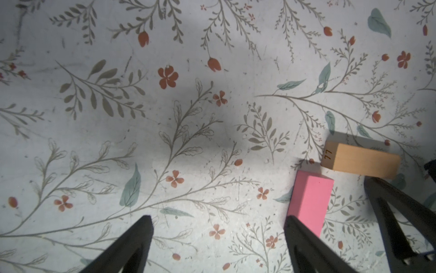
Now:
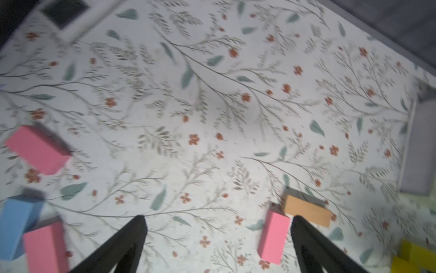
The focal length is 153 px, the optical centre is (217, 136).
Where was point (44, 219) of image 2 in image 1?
out of view
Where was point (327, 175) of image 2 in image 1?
[390, 102]
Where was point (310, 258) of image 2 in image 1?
on the gripper
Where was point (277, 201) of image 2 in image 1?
[318, 156]
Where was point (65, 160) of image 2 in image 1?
out of view
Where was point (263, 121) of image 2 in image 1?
[290, 22]
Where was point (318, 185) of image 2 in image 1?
[377, 120]
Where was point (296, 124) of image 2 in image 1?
[346, 21]
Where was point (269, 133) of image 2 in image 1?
[301, 44]
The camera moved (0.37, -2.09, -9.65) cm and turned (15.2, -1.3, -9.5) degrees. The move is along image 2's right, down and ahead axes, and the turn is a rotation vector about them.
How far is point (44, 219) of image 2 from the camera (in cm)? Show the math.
Same point in image 1: out of view, so can't triangulate
Depth by eye ≈ 19.2 cm
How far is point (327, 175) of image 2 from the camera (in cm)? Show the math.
Same point in image 1: (390, 102)
Lens distortion: small
Without the rotation = (390, 102) rotated by (-15.2, 1.3, 9.5) degrees = (398, 173)
Disparity in x = 398 - 327 = 71 px
Pixels from centre = 398 - 217 = 181 px
Depth = (focal length * move right - pixels from centre * move ahead) / disparity = (153 * 0.37 - 181 * (-9.65)) / 71 = (56.61 - (-1746.65)) / 71 = 1803.26 / 71 = 25.4 cm
